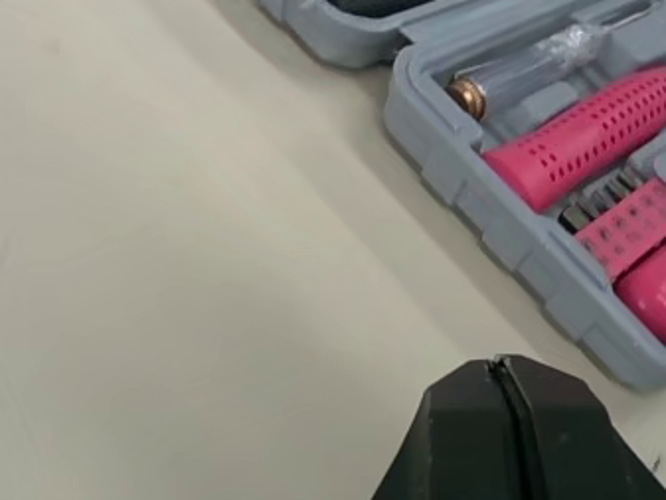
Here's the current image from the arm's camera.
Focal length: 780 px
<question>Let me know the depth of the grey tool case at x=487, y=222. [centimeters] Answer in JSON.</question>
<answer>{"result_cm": 20.5}</answer>
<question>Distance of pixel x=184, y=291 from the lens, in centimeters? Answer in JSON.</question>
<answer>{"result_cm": 18.5}</answer>
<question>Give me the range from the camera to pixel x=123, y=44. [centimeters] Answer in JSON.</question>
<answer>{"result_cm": 22.0}</answer>
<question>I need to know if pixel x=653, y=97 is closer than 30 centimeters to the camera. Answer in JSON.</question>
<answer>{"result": true}</answer>
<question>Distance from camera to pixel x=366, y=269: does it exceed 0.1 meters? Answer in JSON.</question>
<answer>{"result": true}</answer>
